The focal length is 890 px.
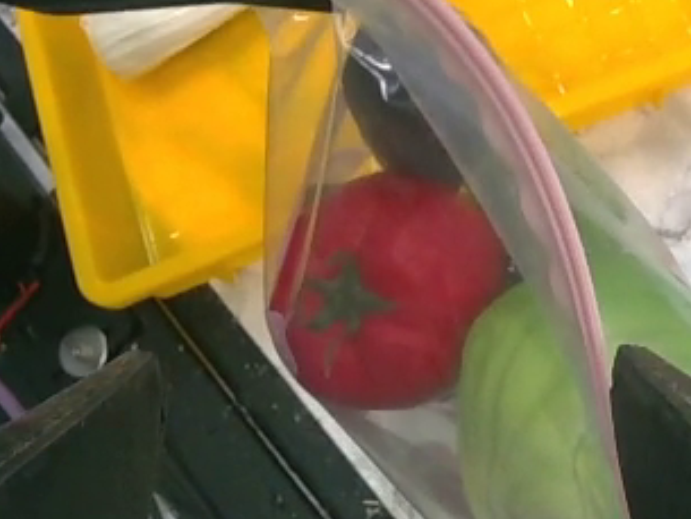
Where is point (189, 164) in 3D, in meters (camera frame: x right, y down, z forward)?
(-0.091, -0.056, 0.531)

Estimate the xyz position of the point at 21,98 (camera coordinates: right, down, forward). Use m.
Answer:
(-0.206, -0.103, 0.584)

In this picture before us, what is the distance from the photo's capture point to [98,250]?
0.476 metres

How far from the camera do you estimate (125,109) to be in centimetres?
55.1

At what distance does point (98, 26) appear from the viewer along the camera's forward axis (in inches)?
20.30

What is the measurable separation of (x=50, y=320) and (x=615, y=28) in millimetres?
361

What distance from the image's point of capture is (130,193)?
0.533 metres

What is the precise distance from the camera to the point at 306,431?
48.0cm

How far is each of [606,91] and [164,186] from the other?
10.23 inches

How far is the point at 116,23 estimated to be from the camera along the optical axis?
0.513 m

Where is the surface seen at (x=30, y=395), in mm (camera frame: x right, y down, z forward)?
(-178, 77, 522)

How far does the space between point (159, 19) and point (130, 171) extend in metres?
0.091

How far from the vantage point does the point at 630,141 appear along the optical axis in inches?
18.31

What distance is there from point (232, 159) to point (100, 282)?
10.8 centimetres

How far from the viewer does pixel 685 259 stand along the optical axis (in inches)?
17.46

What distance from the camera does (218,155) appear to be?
52.7cm
